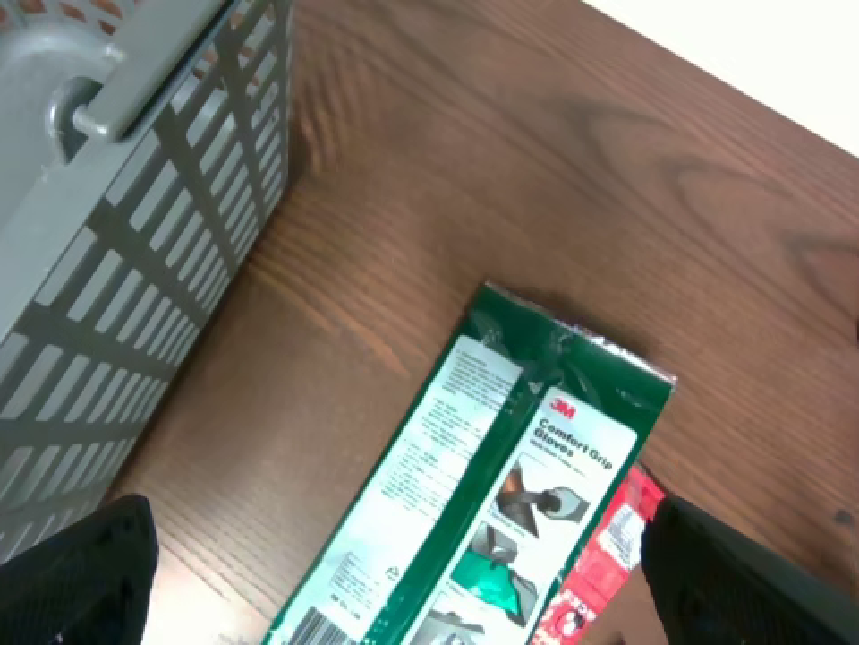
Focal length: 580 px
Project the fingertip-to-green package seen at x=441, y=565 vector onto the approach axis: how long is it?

About 18.0 cm along the axis.

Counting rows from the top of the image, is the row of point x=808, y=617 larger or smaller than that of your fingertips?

The row number is larger for point x=808, y=617.

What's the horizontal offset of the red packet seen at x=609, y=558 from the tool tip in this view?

Best guess: 13.3 cm right.

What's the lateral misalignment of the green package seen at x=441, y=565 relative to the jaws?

Probably 2.8 cm right.

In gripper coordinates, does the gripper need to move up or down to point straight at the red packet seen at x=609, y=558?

It's down.

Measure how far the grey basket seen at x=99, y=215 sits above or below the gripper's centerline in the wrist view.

Move 2.4 cm up.

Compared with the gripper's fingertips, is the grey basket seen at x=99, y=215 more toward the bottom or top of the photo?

The grey basket seen at x=99, y=215 is nearer the top of the photo than the gripper's fingertips.

